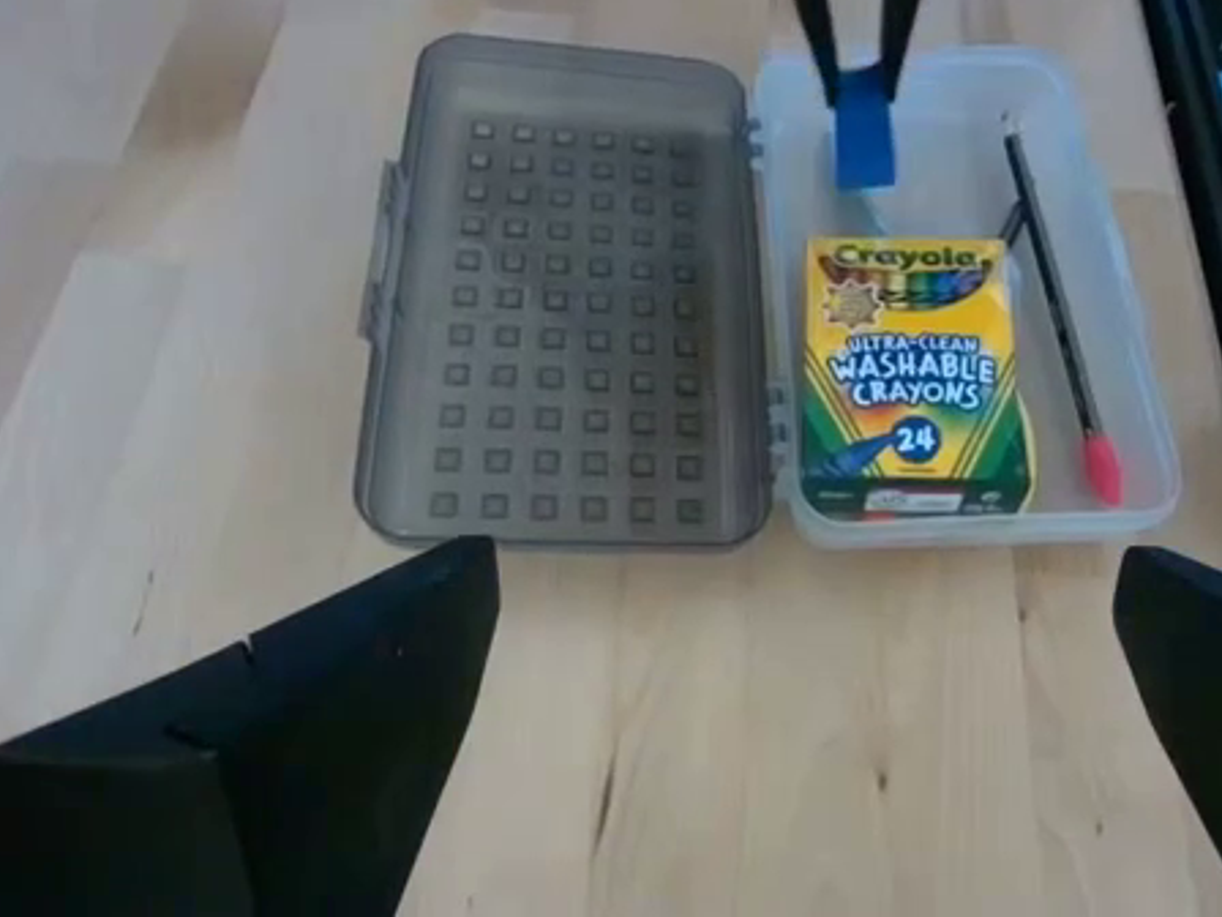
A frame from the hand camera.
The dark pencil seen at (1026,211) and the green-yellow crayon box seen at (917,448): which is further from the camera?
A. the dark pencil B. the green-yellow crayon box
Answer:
A. the dark pencil
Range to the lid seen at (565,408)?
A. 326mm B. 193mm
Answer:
A. 326mm
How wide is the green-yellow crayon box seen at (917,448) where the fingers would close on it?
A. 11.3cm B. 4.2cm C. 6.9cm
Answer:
C. 6.9cm
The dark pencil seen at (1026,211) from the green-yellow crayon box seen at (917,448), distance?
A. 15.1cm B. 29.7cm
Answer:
A. 15.1cm
